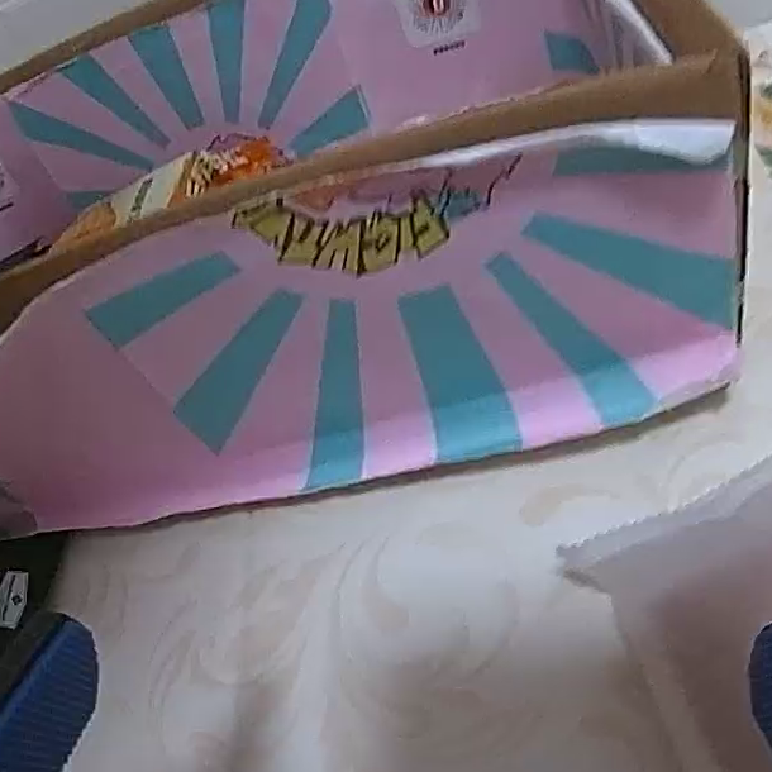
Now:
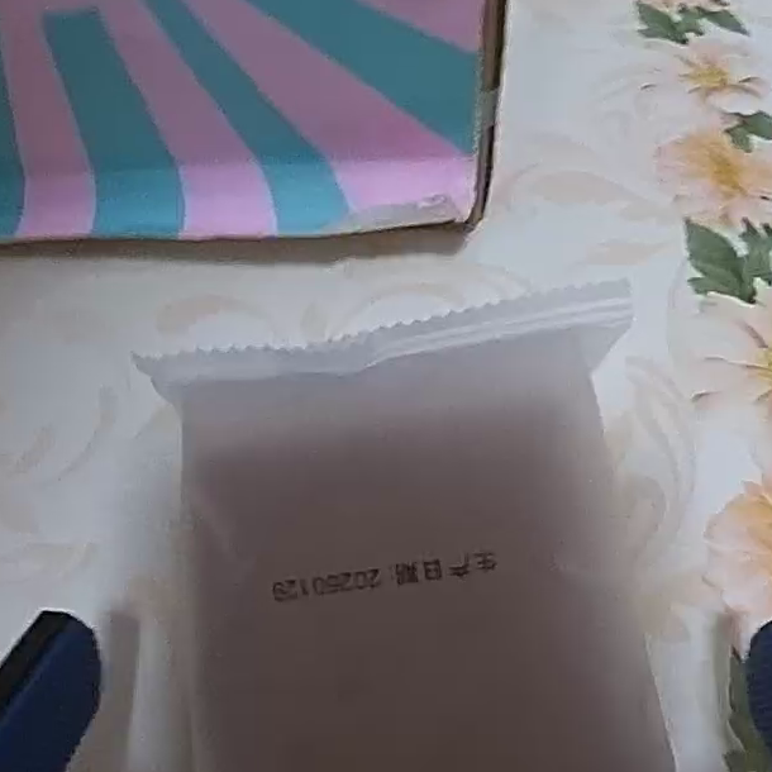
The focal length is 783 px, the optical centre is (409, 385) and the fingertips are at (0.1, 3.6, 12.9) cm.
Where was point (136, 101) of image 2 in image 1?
[476, 349]
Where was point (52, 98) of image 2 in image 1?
[400, 359]
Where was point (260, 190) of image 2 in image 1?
[580, 396]
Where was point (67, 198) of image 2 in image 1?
[406, 436]
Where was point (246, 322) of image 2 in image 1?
[597, 500]
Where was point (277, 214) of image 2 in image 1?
[598, 412]
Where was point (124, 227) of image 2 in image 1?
[467, 450]
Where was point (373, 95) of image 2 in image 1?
[663, 306]
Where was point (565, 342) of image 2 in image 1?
out of view
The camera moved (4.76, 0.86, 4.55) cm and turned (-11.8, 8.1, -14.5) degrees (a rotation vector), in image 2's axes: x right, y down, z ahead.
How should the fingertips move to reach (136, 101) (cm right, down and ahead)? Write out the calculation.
In image 1: (476, 349)
Lens distortion: too large to triangulate
Estimated depth: about 14.1 cm
Right of the camera: about -5.4 cm
Down from the camera: about -5.6 cm
From the fingertips = (right, down, depth) - fingertips = (-5.4, -5.6, 14.1) - (0.1, 3.6, 12.9) = (-5.5, -9.2, 1.2) cm
If I closed now, would that point be between the fingertips? no
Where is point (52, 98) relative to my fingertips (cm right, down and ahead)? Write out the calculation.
In image 1: (400, 359)
Lens distortion: too large to triangulate
Estimated depth: about 13.9 cm
Right of the camera: about -7.2 cm
Down from the camera: about -5.8 cm
From the fingertips = (right, down, depth) - fingertips = (-7.2, -5.8, 13.9) - (0.1, 3.6, 12.9) = (-7.3, -9.4, 1.0) cm
If I closed now, would that point be between the fingertips? no
